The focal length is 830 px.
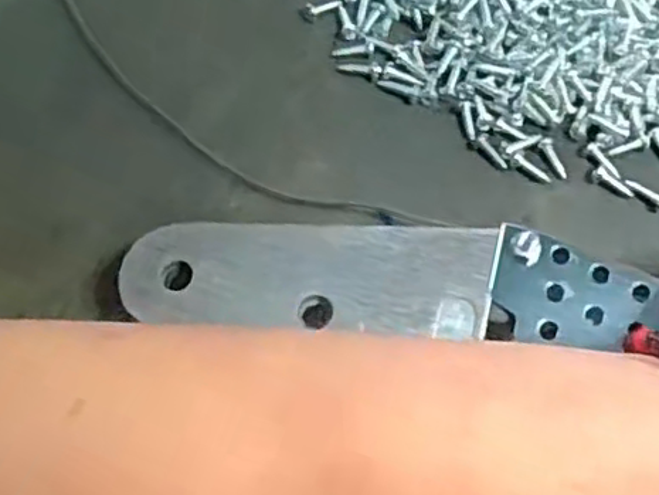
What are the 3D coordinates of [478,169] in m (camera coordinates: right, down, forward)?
(0.046, -0.024, 0.254)

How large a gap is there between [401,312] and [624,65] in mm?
121

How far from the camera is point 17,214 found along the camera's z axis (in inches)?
9.75

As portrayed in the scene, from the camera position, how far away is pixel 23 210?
0.815ft

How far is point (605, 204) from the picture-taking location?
25.0cm

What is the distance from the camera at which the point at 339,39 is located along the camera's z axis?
271 mm

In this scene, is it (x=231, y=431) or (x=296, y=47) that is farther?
(x=296, y=47)

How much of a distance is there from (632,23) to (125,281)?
0.589 ft

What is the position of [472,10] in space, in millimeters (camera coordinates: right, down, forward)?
(48, -79, 268)

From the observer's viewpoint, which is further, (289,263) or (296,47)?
(296,47)

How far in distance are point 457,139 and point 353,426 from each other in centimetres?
14.2

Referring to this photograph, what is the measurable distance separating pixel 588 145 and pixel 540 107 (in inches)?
0.76

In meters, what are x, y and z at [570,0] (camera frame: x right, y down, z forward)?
(0.080, -0.081, 0.264)

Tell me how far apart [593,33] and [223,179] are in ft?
0.419

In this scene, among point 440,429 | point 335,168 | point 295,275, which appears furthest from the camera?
point 335,168

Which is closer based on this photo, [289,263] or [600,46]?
[289,263]

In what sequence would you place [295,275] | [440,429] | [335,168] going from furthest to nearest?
[335,168] → [295,275] → [440,429]

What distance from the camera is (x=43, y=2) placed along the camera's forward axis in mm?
271

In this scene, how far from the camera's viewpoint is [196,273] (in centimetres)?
21.1

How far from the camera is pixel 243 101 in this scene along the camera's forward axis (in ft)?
0.870

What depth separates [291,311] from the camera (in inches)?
8.21

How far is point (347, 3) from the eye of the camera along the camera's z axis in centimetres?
27.6

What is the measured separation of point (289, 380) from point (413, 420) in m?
0.024
